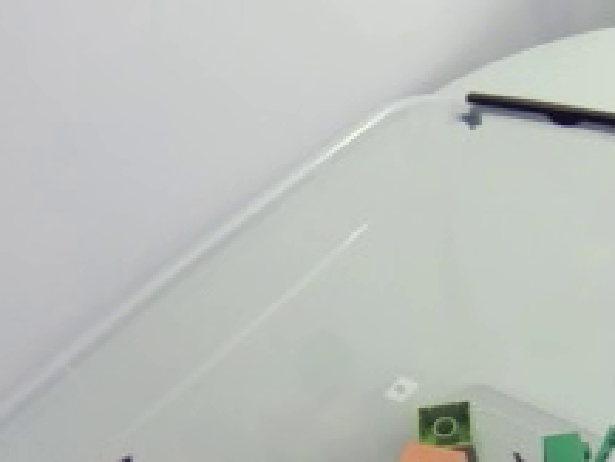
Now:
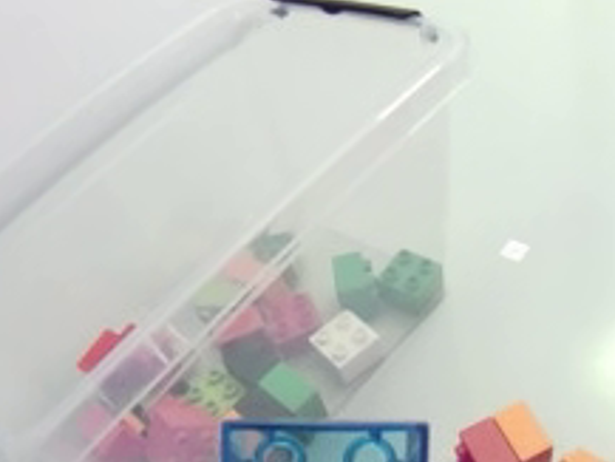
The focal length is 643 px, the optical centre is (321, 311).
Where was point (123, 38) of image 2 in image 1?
[212, 149]
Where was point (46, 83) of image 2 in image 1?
[123, 198]
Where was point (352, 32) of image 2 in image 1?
[598, 151]
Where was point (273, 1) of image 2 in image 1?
[466, 104]
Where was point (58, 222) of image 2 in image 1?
[181, 402]
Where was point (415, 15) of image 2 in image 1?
out of view
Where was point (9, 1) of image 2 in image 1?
[82, 95]
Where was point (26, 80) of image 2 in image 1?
[100, 194]
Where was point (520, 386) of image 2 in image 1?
out of view
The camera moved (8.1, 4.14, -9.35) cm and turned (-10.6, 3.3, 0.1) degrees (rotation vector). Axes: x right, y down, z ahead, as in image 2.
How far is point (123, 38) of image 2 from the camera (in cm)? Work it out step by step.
Same point in image 1: (212, 149)
Lens distortion: too large to triangulate
Estimated depth ~ 63.2 cm
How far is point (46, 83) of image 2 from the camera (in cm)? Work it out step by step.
Same point in image 1: (123, 198)
Lens distortion: too large to triangulate
Estimated depth ~ 59.1 cm
